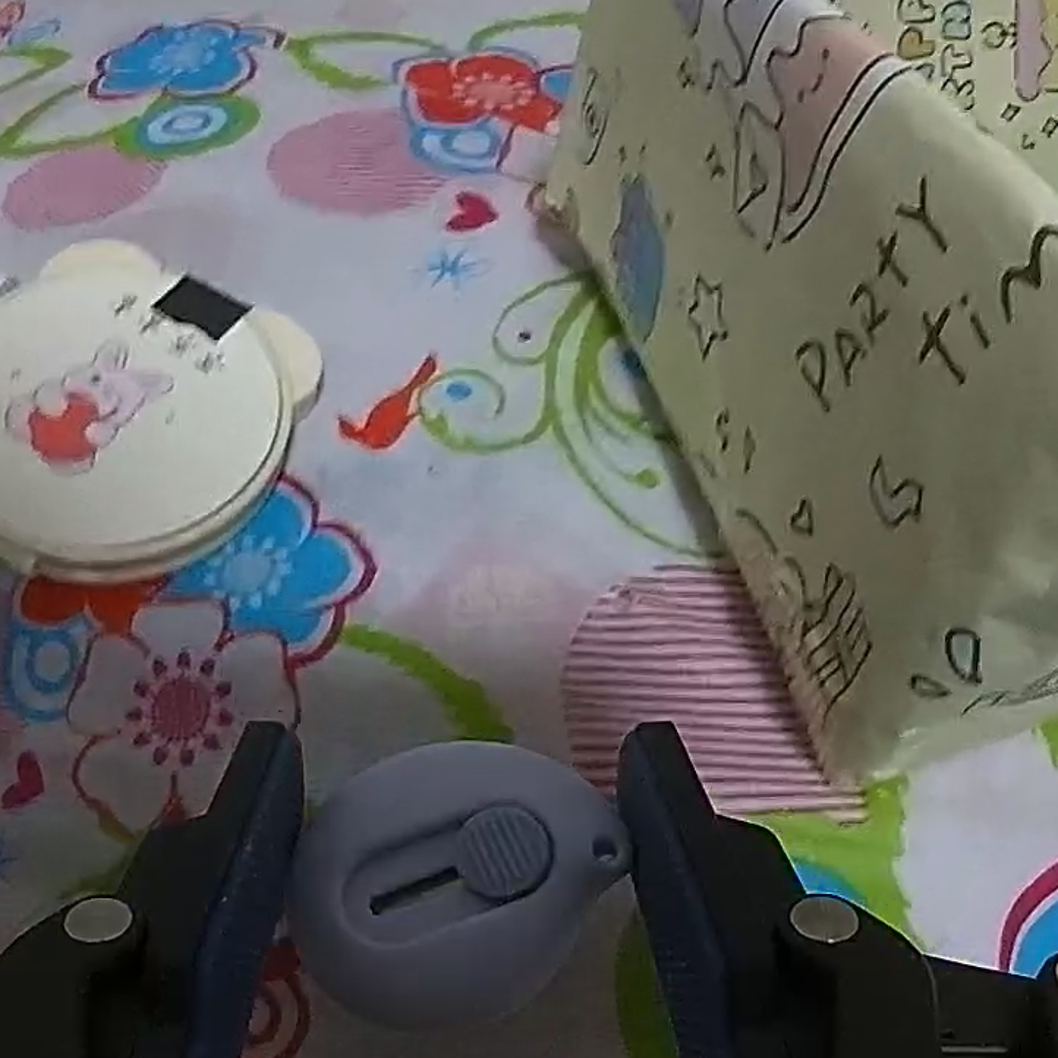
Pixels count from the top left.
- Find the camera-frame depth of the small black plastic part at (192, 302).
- 18.4 centimetres.
